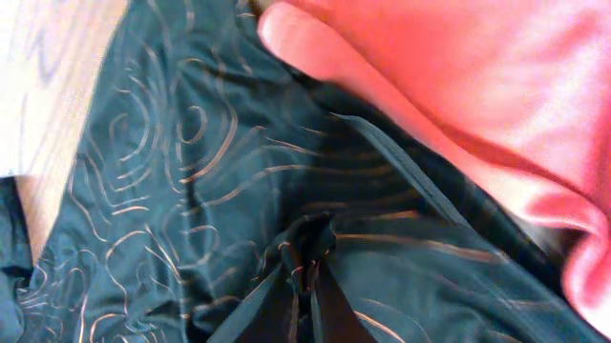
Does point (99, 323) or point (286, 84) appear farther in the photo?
point (99, 323)

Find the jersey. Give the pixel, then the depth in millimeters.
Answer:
(307, 242), 174 millimeters

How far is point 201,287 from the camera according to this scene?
0.219 metres

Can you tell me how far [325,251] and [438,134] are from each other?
0.082m

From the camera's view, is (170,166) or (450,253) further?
(170,166)

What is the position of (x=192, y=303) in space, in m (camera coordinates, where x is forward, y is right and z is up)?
(0.223, -0.080, -0.097)

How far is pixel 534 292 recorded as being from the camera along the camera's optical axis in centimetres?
12.3

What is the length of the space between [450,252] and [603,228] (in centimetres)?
5.3

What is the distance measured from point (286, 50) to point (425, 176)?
91mm

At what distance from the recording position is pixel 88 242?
0.299m

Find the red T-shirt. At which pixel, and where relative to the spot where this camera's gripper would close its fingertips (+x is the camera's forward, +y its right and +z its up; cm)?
(458, 86), offset (3.8, 6.7, 7.1)

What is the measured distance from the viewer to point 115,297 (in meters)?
0.278

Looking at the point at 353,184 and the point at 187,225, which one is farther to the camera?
the point at 187,225

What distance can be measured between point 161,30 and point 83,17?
0.352 ft

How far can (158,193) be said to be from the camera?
0.780 feet

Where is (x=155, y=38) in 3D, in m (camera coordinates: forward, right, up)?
(0.225, -0.108, 0.097)

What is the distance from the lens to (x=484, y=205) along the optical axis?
13.3 cm

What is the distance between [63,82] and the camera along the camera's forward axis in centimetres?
29.6

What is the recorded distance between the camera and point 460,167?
0.409ft
